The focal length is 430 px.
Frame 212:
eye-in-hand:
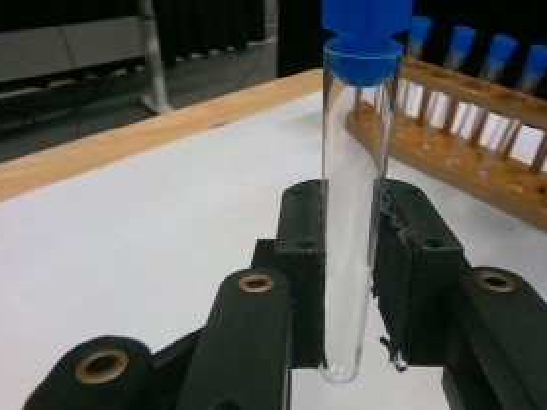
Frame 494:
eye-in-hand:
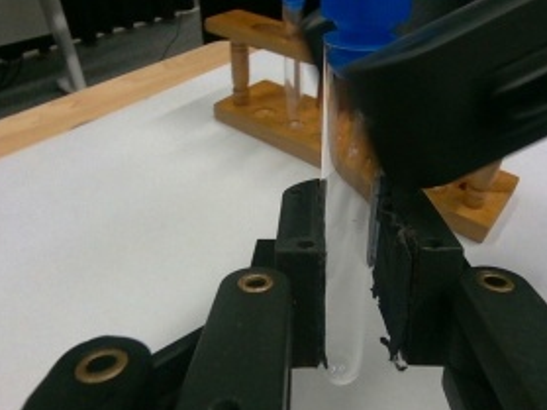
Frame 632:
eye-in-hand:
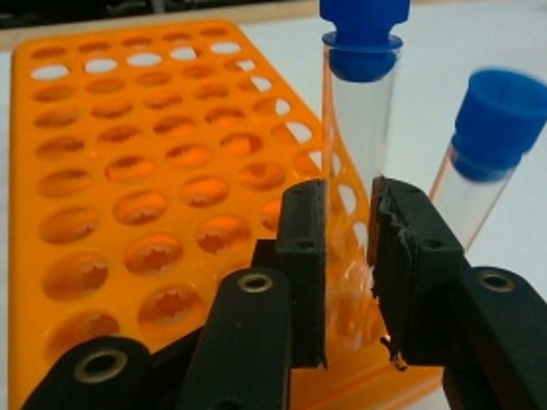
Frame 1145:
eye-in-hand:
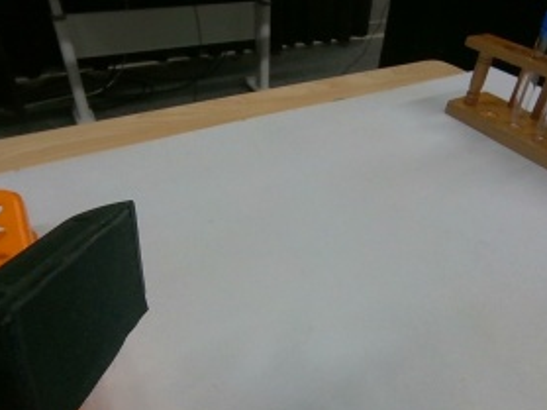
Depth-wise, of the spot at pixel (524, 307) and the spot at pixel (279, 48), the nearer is the spot at pixel (524, 307).
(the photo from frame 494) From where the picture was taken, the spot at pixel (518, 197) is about 29.4 cm away.
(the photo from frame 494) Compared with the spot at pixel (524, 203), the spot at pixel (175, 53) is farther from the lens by 177.9 cm.
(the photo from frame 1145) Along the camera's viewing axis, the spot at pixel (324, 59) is 232.0 cm out.
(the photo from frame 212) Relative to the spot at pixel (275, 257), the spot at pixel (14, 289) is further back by 19.2 cm.
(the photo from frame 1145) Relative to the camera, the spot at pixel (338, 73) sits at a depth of 217.5 cm.
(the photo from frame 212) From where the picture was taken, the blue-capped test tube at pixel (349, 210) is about 7.9 cm away.
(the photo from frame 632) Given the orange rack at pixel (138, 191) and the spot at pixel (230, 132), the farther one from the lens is the spot at pixel (230, 132).
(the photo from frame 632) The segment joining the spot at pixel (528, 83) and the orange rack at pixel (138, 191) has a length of 12.9 cm.
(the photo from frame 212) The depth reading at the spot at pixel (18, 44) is 149.8 cm.
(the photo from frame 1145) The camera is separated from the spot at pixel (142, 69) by 210.8 cm.
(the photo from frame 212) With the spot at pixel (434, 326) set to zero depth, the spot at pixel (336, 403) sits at 13.4 cm.
